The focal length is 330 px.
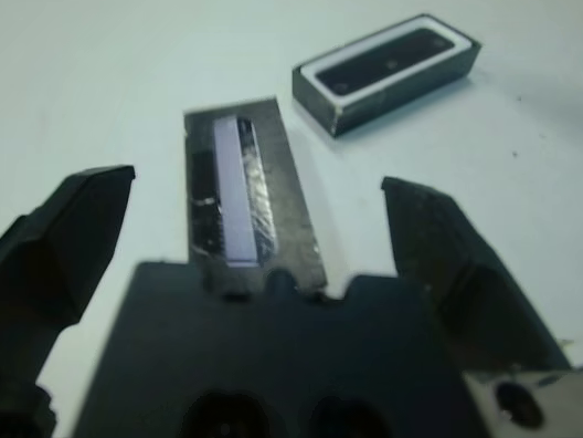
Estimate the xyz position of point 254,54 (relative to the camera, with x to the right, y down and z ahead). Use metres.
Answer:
(-0.028, -0.126, 0.244)

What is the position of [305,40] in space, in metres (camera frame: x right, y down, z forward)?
(0.011, -0.139, 0.251)

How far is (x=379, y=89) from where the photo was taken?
0.18 m

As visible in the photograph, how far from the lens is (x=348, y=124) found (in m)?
0.19

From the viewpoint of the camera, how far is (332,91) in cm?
18.6

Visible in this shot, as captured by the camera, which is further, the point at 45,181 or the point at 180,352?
the point at 45,181

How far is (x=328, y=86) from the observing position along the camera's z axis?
18.7 cm

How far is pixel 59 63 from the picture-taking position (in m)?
0.25

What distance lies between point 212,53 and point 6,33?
0.23 m

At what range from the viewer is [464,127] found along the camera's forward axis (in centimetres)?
19.7

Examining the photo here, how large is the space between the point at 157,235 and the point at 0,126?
170 millimetres

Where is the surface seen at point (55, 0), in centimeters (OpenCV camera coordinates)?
(-25.3, -23.5, 31.6)

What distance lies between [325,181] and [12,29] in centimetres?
36.1

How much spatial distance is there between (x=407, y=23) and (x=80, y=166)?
0.754ft

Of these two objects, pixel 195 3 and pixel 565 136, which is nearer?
pixel 565 136

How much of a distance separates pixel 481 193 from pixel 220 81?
0.18m

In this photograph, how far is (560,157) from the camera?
183mm

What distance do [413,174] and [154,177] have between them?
146 mm

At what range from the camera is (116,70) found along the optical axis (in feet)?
0.80

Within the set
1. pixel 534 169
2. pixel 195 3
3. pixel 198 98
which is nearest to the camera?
pixel 534 169

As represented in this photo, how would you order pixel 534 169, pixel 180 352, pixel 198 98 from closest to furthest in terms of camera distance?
1. pixel 180 352
2. pixel 534 169
3. pixel 198 98

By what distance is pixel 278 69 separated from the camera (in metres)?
0.23

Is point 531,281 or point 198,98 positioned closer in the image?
point 531,281
